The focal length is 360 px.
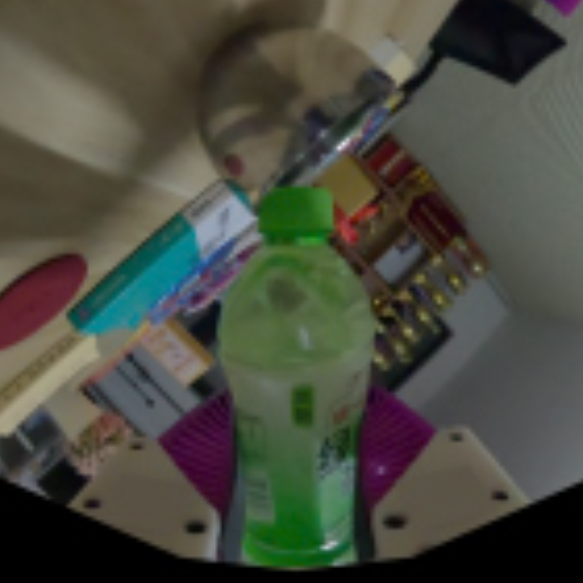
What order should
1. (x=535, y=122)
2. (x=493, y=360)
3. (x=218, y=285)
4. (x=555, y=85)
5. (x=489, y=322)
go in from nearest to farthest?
1. (x=218, y=285)
2. (x=555, y=85)
3. (x=535, y=122)
4. (x=493, y=360)
5. (x=489, y=322)

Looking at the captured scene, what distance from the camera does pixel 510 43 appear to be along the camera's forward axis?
953 millimetres

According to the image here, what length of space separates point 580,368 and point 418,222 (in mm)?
1961

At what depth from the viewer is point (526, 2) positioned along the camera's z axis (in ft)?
2.91

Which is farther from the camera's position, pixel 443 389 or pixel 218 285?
pixel 443 389

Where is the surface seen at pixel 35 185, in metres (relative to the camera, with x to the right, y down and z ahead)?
(-0.095, -0.035, 0.105)

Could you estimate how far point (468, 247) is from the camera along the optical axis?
10.518ft

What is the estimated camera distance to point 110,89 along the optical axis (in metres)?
0.10

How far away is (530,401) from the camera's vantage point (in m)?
2.33

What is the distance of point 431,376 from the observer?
11.663ft

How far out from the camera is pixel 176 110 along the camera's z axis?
0.14m

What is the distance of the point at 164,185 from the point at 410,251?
10.720ft

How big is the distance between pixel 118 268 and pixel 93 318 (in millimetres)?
45

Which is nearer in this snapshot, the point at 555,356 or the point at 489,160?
the point at 489,160

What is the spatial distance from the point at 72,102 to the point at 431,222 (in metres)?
3.35

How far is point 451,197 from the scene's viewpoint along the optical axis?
117.50 inches

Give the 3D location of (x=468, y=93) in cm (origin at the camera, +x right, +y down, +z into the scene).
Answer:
(108.4, -116.3, 177.4)

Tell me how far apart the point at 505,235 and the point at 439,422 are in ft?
6.04

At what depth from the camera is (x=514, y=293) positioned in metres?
3.19

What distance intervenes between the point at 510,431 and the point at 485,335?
1408 mm

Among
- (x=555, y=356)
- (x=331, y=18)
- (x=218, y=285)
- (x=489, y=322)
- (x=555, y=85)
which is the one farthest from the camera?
(x=489, y=322)

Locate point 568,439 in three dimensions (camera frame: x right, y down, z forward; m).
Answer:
(1.823, 1.091, 1.723)

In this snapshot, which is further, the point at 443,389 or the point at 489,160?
the point at 443,389
